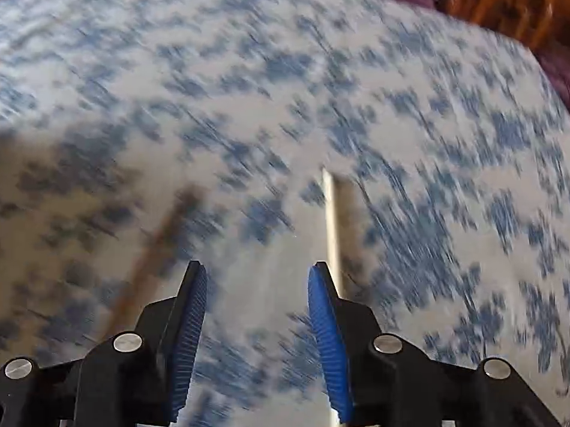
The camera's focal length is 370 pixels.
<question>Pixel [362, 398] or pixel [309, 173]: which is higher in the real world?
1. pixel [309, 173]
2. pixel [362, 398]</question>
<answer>2. pixel [362, 398]</answer>
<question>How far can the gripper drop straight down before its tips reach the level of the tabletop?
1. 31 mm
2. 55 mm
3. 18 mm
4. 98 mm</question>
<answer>2. 55 mm</answer>
